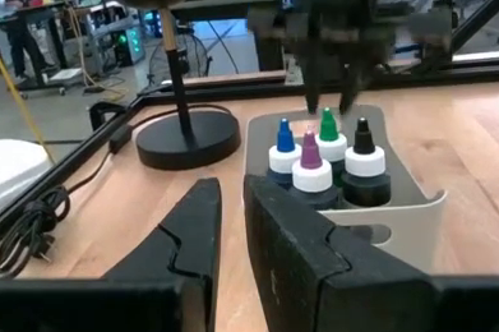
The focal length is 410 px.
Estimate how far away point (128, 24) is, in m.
4.607
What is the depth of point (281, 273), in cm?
7.5
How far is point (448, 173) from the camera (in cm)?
43.5
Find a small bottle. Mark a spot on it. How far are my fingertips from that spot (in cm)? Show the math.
Where the fingertips would meet: pixel (227, 186), depth ≈ 11.0 cm
Small bottle: pixel (366, 180), depth ≈ 30.1 cm
Forward = object depth - fingertip depth = 30.1 - 11.0 = 19.1 cm
Right of the fingertips ≈ 12.0 cm
Down from the fingertips ≈ 3.0 cm
Distance = sqrt(forward^2 + right^2 + down^2) = sqrt(19.1^2 + 12.0^2 + 3.0^2) = 22.8 cm
